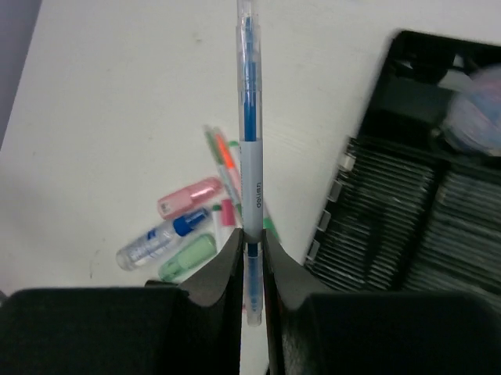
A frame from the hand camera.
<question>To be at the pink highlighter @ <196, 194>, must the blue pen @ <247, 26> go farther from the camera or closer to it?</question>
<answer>farther</answer>
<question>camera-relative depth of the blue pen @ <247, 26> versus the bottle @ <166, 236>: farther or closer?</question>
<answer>closer</answer>
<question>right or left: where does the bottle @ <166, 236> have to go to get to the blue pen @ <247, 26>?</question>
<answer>right</answer>
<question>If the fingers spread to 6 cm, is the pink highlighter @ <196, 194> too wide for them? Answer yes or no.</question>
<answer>No.</answer>
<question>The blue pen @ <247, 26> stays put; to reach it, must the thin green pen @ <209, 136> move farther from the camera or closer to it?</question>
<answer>closer</answer>
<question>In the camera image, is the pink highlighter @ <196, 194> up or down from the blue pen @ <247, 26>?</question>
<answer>down</answer>
